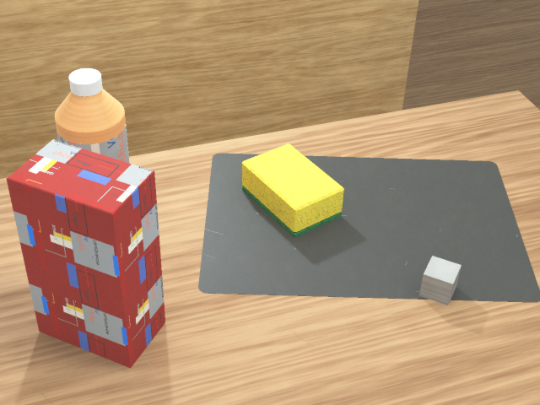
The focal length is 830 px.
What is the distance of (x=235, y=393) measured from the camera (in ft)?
2.208

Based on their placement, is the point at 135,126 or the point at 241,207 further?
the point at 135,126

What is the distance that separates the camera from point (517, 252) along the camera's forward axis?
81.6 centimetres

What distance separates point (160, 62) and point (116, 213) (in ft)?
2.125

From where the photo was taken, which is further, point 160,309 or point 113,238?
point 160,309

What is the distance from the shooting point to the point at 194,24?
1.181m

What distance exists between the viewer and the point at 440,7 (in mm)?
3015

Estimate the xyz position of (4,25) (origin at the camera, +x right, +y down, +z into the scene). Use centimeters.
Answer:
(-34.8, -23.2, 109.0)

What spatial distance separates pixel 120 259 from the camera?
615mm

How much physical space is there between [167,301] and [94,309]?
10.1cm

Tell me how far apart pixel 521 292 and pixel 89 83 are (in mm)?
448

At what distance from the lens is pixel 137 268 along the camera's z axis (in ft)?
2.119

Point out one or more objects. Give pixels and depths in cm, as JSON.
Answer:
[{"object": "box", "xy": [90, 249], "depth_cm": 61.8}, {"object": "sponge", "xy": [292, 190], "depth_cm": 82.1}]

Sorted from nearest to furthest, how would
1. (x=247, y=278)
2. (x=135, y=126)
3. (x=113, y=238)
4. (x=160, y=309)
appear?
1. (x=113, y=238)
2. (x=160, y=309)
3. (x=247, y=278)
4. (x=135, y=126)

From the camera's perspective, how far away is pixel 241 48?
4.039 feet

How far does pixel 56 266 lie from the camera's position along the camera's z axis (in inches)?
25.57

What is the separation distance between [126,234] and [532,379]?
14.09 inches

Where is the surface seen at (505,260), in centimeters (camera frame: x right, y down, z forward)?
(22.9, 5.6, 80.7)
